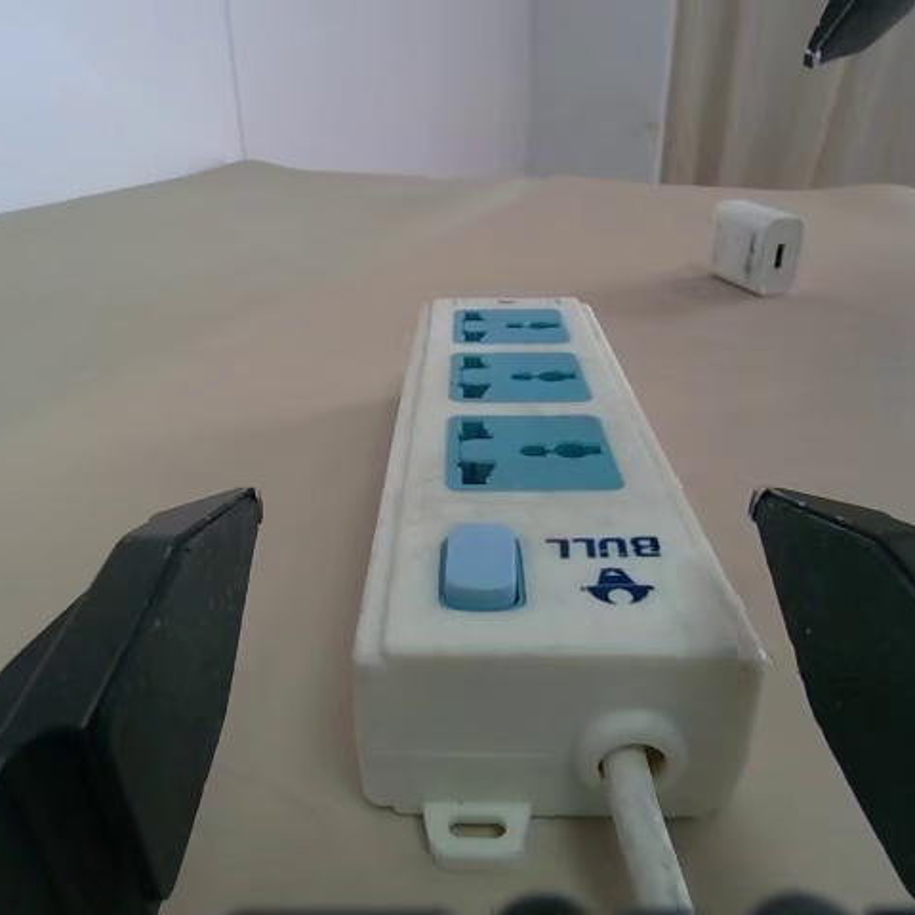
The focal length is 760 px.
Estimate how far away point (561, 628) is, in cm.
10.0
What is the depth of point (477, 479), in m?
0.14
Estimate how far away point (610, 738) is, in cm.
10.0
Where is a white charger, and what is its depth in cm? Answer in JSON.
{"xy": [757, 246], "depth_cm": 33.7}
